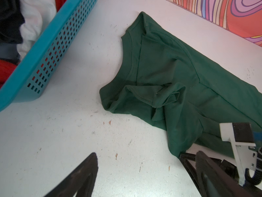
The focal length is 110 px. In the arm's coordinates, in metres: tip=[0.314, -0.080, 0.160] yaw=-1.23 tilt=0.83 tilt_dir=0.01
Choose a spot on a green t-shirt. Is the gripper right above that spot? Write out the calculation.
Green t-shirt: pixel (183, 76)
Spot straight below the gripper: (120, 144)
Gap right in the picture ≈ 0.164 m
Gap up in the picture ≈ 0.164 m
Picture right, in the arm's axes = (cos(yaw), sin(yaw)) = (cos(-1.23), sin(-1.23)) = (0.334, -0.942)
Picture up, in the arm's axes = (-sin(yaw), cos(yaw)) = (0.942, 0.334)
Move = gap right × picture right + gap up × picture up = 0.164 × (0.334, -0.942) + 0.164 × (0.942, 0.334) = (0.209, -0.100) m
Target = tip + move = (0.314, -0.080) + (0.209, -0.100) = (0.523, -0.180) m
Length of the move = √(0.209² + (-0.100)²) = 0.232 m
Lined up (within 0.02 m)? 0.232 ≥ 0.02, so no
